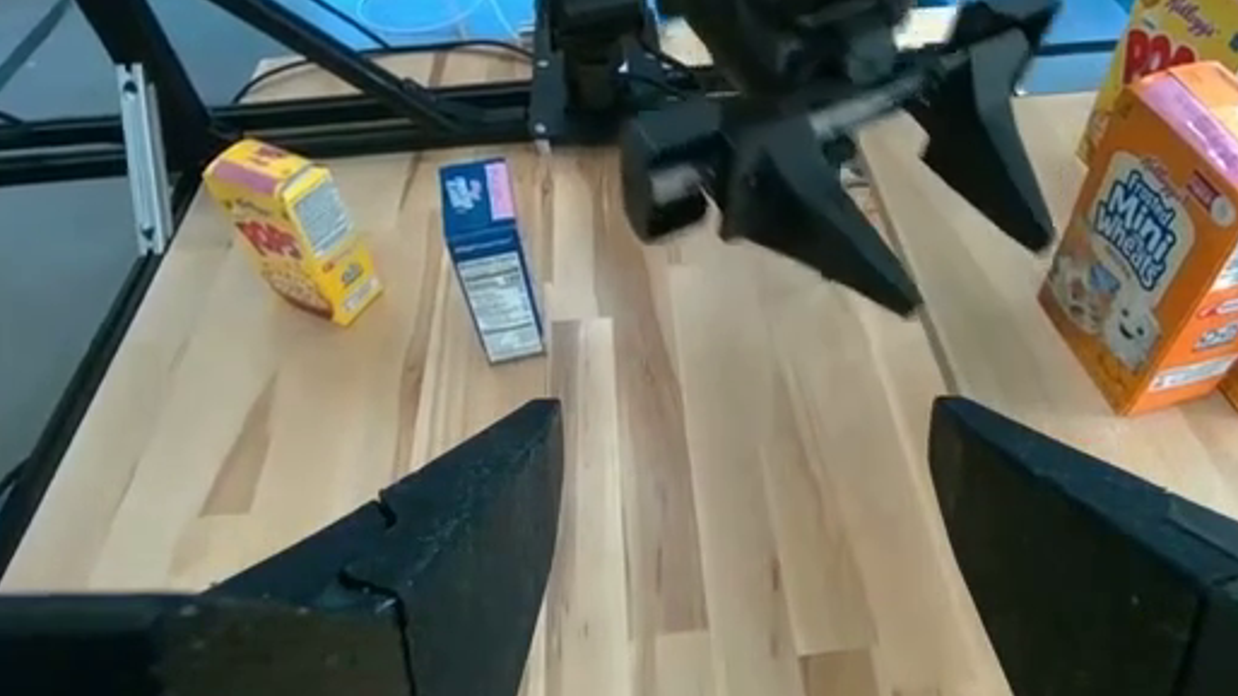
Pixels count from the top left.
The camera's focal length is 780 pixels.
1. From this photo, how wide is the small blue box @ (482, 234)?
approximately 4.2 cm
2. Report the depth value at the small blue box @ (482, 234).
approximately 46.1 cm
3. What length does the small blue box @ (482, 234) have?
approximately 13.4 cm
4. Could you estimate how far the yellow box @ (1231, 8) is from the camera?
approximately 32.9 cm
